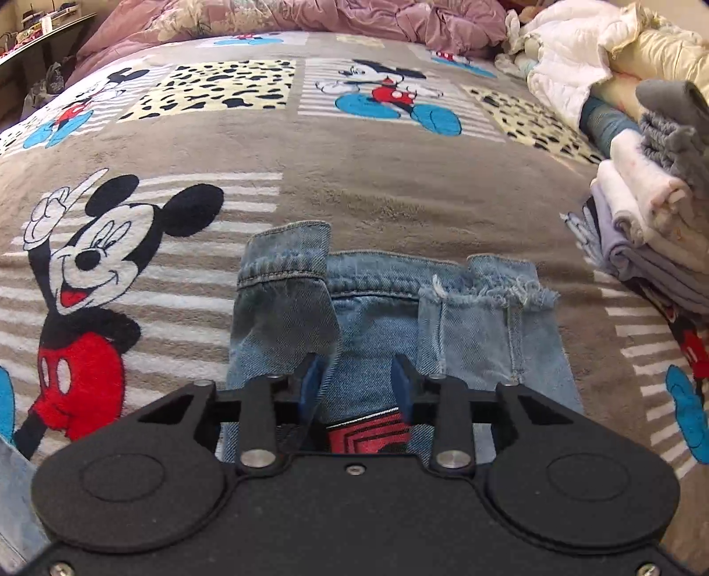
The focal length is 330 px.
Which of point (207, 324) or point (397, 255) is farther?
point (397, 255)

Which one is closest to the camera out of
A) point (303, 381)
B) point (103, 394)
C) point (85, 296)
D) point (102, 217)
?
point (303, 381)

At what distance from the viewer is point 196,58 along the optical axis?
21.81 inches

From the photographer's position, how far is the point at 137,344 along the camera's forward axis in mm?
166

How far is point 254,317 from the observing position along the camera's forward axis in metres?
0.167

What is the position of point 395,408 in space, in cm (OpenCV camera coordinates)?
(2.1, 6.4, 16.3)

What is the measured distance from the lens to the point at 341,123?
36.5 cm

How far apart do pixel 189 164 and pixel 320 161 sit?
0.433ft

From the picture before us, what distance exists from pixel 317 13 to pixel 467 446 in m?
1.146

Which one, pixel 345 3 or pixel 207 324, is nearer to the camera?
pixel 207 324

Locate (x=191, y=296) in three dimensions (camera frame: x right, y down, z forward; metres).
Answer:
(-0.105, 0.007, 0.193)

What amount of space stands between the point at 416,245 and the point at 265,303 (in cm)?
12.9

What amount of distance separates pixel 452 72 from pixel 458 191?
22.04 inches

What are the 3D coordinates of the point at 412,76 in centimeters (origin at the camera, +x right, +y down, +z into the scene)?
(11.1, -41.6, 55.6)

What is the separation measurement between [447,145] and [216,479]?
0.406m

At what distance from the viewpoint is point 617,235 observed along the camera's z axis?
0.869 ft

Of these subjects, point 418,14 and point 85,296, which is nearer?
point 85,296

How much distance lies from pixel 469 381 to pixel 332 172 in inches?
8.44

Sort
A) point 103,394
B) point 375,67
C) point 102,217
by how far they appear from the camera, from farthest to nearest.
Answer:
point 375,67 → point 102,217 → point 103,394

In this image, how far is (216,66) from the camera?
1.672ft

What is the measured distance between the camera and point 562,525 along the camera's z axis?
0.114 feet

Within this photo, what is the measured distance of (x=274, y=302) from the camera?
0.166 metres

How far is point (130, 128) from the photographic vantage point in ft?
1.095
